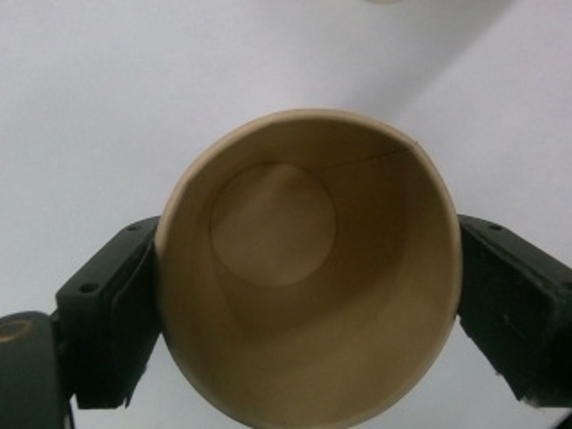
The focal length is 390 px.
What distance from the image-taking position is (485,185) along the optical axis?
0.224 metres

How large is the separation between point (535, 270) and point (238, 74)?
167 millimetres

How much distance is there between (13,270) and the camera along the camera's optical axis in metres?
0.192

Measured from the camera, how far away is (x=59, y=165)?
0.190 m

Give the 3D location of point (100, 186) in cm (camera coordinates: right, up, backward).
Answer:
(-9.4, 1.4, -19.4)

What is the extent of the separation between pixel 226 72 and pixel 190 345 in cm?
15.6

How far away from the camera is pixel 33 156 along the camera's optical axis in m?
0.187

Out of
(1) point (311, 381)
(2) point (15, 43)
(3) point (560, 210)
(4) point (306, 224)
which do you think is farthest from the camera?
(3) point (560, 210)

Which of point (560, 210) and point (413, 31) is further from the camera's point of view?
point (560, 210)

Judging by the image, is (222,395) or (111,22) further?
(111,22)

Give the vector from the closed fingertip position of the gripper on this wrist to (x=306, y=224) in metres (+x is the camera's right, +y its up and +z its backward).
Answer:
(0.003, 0.004, -0.043)

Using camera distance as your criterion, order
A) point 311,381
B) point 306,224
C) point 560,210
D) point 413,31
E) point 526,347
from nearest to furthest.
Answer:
point 526,347 → point 311,381 → point 306,224 → point 413,31 → point 560,210

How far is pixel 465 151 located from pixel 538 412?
0.559 feet

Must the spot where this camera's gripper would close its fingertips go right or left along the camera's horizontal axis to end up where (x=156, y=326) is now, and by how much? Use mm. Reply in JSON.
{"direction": "left", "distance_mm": 32}

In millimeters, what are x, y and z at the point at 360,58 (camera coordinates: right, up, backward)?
(39, 83, -206)

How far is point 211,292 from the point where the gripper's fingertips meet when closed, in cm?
3.2

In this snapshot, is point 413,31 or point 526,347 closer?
point 526,347

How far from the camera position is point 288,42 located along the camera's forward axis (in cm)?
20.0

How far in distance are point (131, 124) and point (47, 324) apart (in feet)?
0.497

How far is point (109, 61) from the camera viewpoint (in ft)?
0.617

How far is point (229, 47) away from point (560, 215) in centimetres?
21.2

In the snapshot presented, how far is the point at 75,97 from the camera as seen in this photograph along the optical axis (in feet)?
0.616

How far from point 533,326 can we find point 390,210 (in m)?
0.043

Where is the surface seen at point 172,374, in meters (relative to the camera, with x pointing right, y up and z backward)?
(-0.062, -0.088, -0.209)

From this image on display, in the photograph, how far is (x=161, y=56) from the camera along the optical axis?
0.191 metres

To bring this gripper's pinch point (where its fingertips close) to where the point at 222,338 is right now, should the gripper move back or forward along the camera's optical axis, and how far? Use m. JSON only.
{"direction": "back", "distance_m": 0.019}

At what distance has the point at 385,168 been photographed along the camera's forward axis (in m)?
0.095
